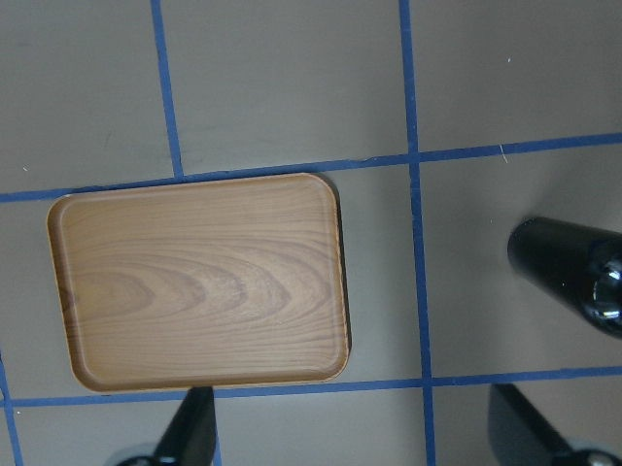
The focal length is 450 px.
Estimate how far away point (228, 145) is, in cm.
46.4
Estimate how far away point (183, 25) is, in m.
0.450
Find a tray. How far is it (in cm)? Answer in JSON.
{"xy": [199, 283], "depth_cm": 48.7}
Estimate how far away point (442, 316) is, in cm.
47.5
